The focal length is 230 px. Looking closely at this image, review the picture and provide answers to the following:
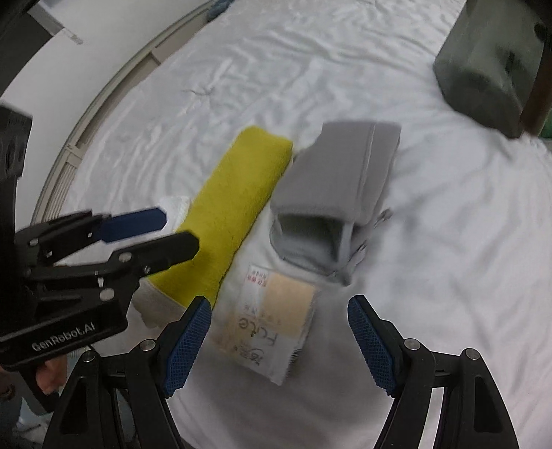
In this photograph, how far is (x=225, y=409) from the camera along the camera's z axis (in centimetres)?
17.3

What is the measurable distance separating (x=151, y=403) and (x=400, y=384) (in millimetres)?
80

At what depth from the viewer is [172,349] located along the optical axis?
7.4 cm

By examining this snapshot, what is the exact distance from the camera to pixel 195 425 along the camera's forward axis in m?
0.170

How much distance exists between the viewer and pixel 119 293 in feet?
0.313

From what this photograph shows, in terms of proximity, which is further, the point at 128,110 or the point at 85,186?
the point at 128,110

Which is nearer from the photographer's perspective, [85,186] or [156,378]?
[156,378]

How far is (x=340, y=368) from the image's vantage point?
0.155 m

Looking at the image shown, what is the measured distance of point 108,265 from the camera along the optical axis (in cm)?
9.7

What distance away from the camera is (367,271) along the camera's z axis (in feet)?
0.595

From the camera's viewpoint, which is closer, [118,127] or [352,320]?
[352,320]

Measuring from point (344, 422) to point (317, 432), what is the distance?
0.089 feet

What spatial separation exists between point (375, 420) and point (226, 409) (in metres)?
0.145

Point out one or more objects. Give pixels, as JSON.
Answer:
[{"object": "flat paper packet", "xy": [272, 323]}]

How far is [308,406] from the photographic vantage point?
0.493 feet

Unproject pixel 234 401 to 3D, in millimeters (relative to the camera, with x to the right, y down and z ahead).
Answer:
(-42, 172, 173)

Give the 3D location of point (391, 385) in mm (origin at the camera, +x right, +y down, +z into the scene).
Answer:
(39, 54, 56)

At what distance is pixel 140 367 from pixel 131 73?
1.714m
